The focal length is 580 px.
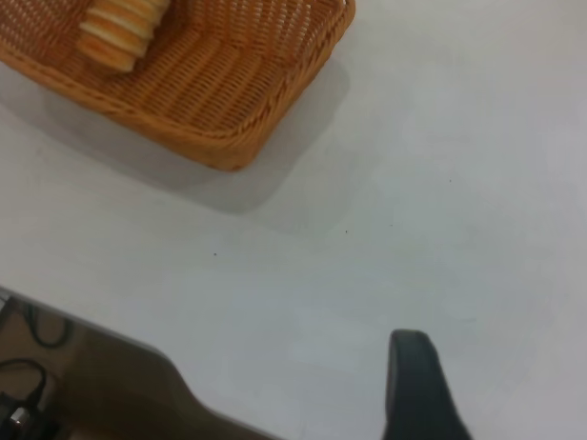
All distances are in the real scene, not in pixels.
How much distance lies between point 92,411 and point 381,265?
95.4cm

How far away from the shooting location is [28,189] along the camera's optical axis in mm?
489

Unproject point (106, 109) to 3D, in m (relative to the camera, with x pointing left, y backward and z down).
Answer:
(0.134, -0.419, -0.080)

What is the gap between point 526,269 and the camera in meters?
0.465

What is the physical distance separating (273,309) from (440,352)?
128mm

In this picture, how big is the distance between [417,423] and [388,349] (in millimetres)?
24

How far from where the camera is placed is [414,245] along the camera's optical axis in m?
0.472

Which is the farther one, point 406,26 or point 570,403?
point 406,26

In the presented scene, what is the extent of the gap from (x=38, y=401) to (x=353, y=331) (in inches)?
39.77

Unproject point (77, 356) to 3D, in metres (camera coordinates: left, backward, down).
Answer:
(0.467, -1.256, 0.296)

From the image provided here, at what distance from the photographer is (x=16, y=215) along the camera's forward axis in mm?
476

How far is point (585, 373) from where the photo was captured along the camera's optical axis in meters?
0.426

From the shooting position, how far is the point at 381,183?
1.641 feet

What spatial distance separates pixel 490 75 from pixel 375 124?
12.7 centimetres

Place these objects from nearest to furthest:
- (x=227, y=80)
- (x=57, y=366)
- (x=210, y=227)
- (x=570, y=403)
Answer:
(x=570, y=403) → (x=210, y=227) → (x=227, y=80) → (x=57, y=366)

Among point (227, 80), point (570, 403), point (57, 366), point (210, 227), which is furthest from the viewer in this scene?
point (57, 366)

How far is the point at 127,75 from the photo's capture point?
536mm

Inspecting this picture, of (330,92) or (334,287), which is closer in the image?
(334,287)

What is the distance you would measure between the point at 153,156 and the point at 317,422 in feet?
0.859

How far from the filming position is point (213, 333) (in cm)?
43.3

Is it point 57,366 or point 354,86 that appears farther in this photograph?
point 57,366

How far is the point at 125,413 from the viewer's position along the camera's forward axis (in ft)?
3.928

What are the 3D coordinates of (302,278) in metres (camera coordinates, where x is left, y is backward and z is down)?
(-0.007, -0.456, 0.046)
